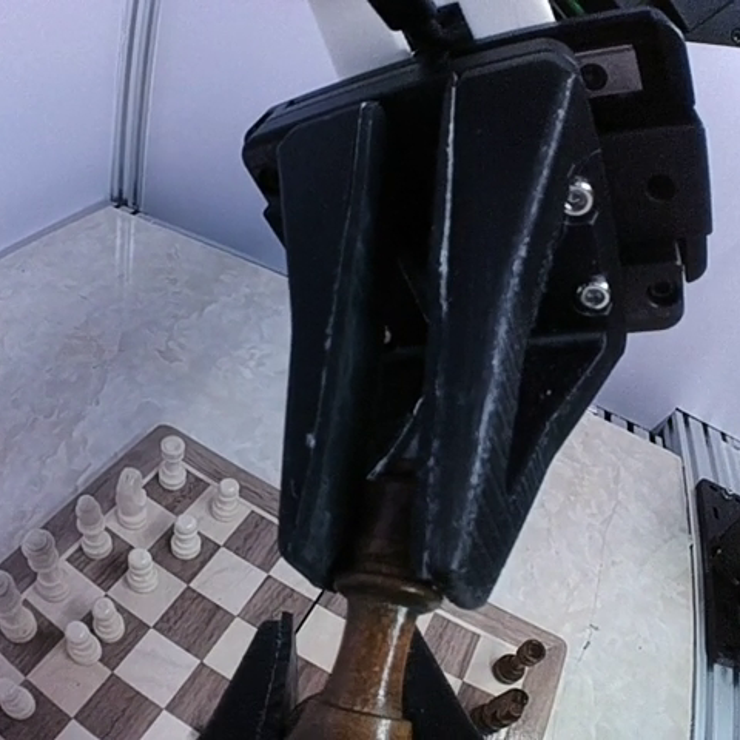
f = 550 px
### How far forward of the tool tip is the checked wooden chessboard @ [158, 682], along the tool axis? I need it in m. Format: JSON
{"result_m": 0.068}

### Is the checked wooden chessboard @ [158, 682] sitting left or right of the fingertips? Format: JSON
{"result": "left"}

